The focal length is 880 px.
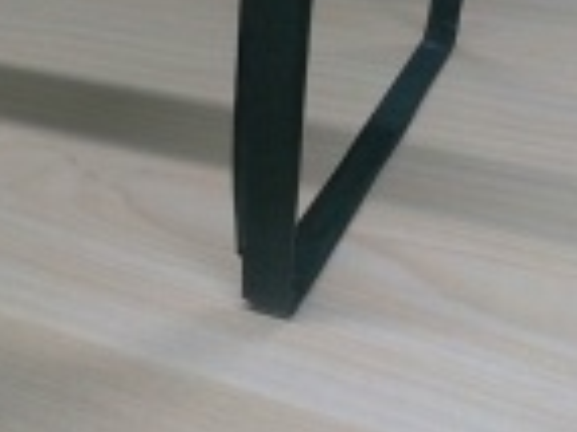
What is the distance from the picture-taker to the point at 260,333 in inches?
6.54

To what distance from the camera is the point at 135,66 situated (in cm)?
28.6

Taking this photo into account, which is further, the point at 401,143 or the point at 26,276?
the point at 401,143

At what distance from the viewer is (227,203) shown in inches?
8.24

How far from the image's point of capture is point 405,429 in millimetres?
145

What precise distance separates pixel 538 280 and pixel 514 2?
19.3cm

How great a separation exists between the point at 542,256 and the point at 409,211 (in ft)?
0.104

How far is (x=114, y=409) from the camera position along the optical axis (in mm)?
145

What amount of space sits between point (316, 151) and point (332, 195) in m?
0.027

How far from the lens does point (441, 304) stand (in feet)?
0.580

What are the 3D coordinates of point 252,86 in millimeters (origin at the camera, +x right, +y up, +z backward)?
(-6, 20, -143)

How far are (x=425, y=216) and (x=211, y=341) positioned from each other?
68 millimetres

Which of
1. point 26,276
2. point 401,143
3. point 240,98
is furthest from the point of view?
point 401,143

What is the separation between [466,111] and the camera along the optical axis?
261 millimetres

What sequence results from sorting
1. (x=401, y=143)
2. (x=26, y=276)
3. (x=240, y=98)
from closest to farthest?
(x=240, y=98) → (x=26, y=276) → (x=401, y=143)

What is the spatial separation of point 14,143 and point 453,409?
0.143 m

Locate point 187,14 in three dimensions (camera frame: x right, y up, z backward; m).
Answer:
(-0.038, 0.074, -0.335)

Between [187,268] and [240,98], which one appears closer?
[240,98]

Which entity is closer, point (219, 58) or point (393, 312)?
point (393, 312)

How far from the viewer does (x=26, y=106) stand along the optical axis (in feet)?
0.841

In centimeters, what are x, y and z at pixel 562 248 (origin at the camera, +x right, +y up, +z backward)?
(6.0, -0.8, -19.8)

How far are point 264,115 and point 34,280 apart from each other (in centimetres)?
6.6

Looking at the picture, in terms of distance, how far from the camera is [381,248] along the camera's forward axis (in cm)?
19.5
